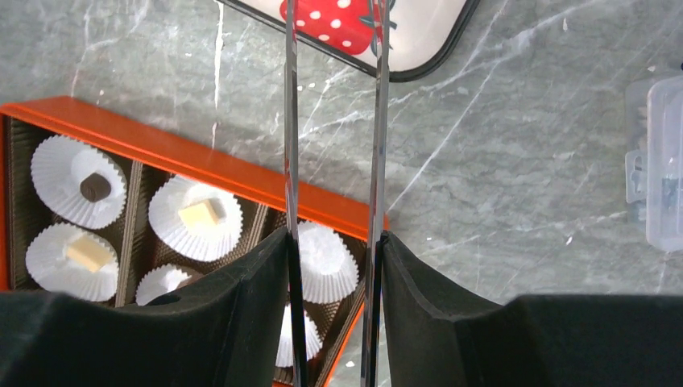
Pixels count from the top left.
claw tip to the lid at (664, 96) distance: 10 inches
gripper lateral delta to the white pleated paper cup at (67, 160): 10 inches left
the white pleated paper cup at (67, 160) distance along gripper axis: 6 inches
